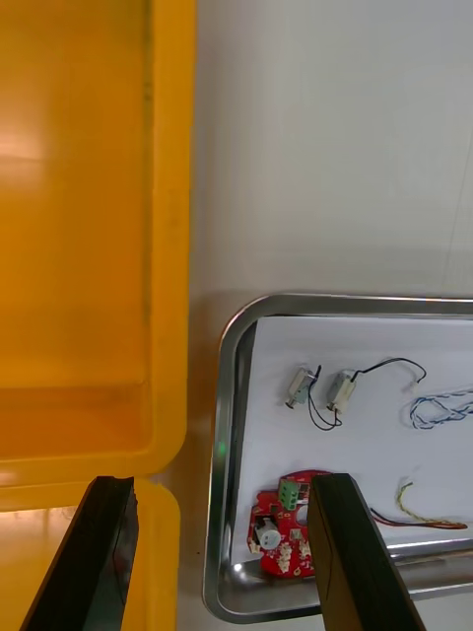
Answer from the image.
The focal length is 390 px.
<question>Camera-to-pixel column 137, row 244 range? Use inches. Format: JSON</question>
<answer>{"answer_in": 9.1}</answer>
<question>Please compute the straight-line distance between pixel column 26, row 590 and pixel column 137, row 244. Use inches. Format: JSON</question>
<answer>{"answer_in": 10.4}</answer>
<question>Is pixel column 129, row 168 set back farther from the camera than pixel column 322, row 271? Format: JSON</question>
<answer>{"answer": false}</answer>
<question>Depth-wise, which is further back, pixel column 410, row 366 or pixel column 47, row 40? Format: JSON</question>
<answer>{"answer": "pixel column 410, row 366"}</answer>
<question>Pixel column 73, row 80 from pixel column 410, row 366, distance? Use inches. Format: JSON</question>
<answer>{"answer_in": 11.3}</answer>
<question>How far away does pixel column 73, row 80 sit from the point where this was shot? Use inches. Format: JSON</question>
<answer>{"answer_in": 8.0}</answer>
